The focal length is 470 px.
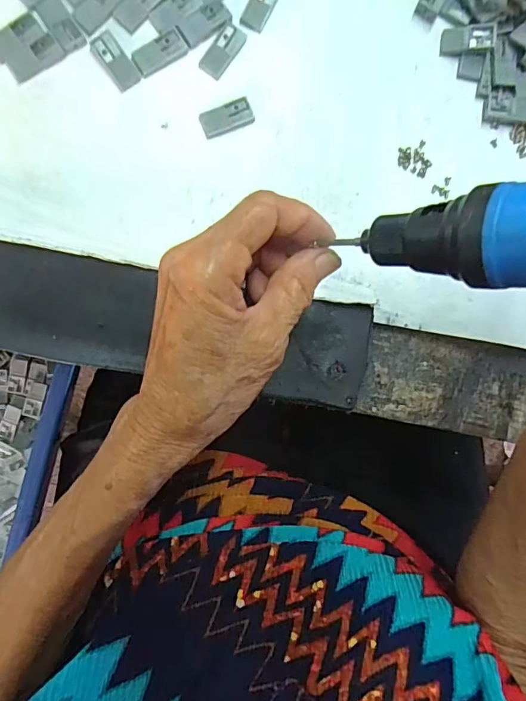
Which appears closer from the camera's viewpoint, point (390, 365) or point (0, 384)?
point (390, 365)

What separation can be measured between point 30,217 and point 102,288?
0.050 meters

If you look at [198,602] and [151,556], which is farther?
[151,556]

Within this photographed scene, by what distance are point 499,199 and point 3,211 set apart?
22.1 centimetres

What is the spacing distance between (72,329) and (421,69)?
0.242m

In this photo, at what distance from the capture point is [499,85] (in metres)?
0.269

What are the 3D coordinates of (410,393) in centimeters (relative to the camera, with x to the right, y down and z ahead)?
(8.4, 2.5, 26.7)

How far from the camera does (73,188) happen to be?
0.241 meters

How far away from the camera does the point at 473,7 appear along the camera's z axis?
0.871ft

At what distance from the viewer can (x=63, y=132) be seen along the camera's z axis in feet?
0.797

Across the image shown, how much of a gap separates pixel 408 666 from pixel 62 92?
0.322 metres

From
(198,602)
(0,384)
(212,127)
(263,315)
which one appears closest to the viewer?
(263,315)

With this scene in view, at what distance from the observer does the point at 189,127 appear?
0.251 meters

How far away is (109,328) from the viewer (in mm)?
236

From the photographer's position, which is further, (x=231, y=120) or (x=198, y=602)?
(x=231, y=120)

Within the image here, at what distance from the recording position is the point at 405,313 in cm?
25.9

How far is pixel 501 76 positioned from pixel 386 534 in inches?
11.29

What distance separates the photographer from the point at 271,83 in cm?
25.5

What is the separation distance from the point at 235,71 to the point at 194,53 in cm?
2.3

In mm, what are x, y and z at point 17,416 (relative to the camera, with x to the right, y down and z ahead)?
(-201, 54, 384)

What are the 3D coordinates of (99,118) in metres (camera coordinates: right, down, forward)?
(-0.085, -0.121, 0.245)

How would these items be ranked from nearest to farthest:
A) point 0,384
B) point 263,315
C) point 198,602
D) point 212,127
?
point 263,315 < point 198,602 < point 212,127 < point 0,384

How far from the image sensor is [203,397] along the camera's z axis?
181mm
